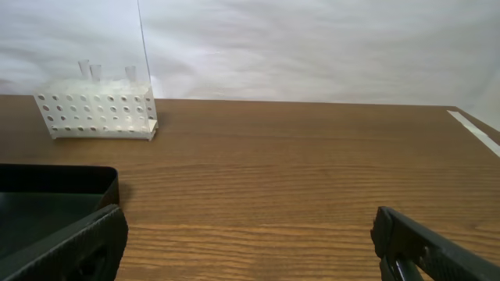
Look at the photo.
Moving straight along its axis, the tool tip reaches the level of the black tray at (51,194) after 15.3 centimeters.
The lateral offset of the black tray at (51,194) from the gripper fingertips is 27.1 centimeters left.
